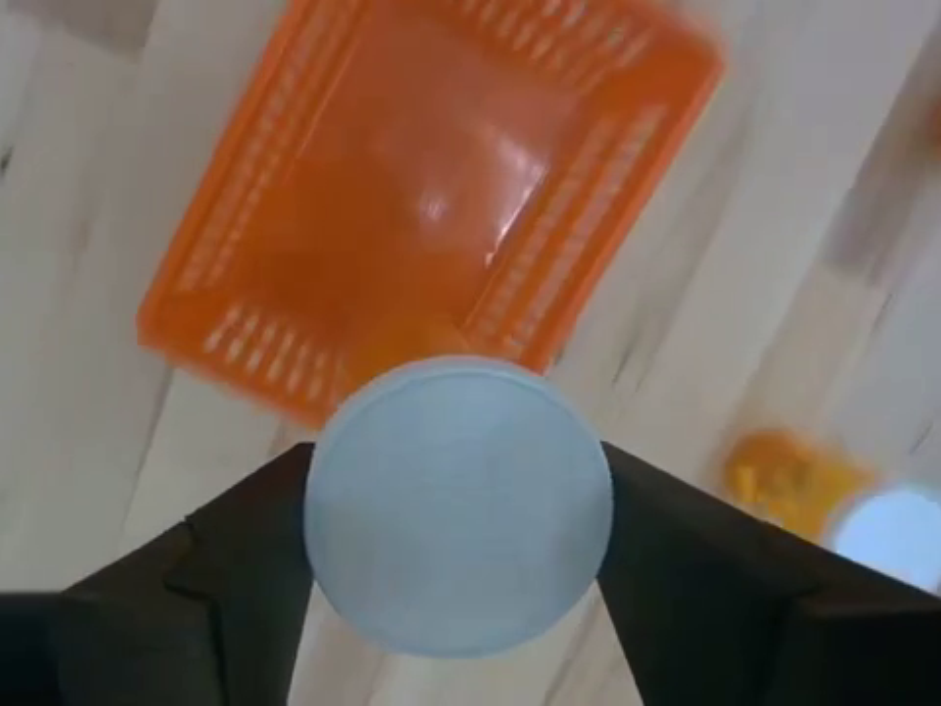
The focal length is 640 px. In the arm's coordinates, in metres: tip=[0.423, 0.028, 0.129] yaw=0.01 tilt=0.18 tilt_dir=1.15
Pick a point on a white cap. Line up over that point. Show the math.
White cap: at (459, 506)
Where the gripper would land: (450, 464)
Error right in the image ≈ -0.003 m
Error up in the image ≈ 0.002 m
Image right, in the arm's axes = (cos(yaw), sin(yaw)) = (cos(0.01), sin(0.01)) = (1.000, 0.010)
Image up, in the arm's axes = (-sin(yaw), cos(yaw)) = (-0.010, 1.000)
Move = error right × image right + error up × image up = -0.003 × (1.000, 0.010) + 0.002 × (-0.010, 1.000) = (-0.003, 0.002) m
Goal = tip + move = (0.423, 0.028) + (-0.003, 0.002) = (0.420, 0.030) m
Length of the move = √((-0.003)² + 0.002²) = 0.004 m
Already lined up (within 0.02 m)? 0.004 < 0.02, so yes
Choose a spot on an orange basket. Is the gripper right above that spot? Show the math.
Orange basket: at (455, 134)
Where the gripper would land: (450, 464)
Error right in the image ≈ 0.024 m
Error up in the image ≈ 0.074 m
Image right, in the arm's axes = (cos(yaw), sin(yaw)) = (cos(0.01), sin(0.01)) = (1.000, 0.010)
Image up, in the arm's axes = (-sin(yaw), cos(yaw)) = (-0.010, 1.000)
Move = error right × image right + error up × image up = 0.024 × (1.000, 0.010) + 0.074 × (-0.010, 1.000) = (0.023, 0.074) m
Goal = tip + move = (0.423, 0.028) + (0.023, 0.074) = (0.446, 0.102) m
Length of the move = √(0.023² + 0.074²) = 0.077 m
Lined up (within 0.02 m)? 0.077 ≥ 0.02, so no
